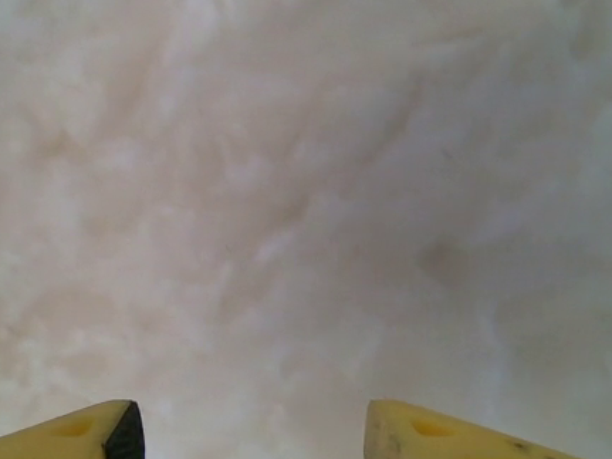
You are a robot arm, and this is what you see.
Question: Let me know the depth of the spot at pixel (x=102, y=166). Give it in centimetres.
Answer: 22.4 centimetres.

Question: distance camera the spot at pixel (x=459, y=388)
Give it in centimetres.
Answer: 15.9 centimetres.

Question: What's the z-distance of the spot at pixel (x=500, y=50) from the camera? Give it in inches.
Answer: 6.9 inches.

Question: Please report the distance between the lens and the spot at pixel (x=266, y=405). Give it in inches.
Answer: 7.0 inches.

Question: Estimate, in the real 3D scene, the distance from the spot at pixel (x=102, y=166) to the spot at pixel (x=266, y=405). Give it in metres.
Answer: 0.118 metres.

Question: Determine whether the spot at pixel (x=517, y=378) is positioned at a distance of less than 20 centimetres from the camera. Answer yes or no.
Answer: Yes.

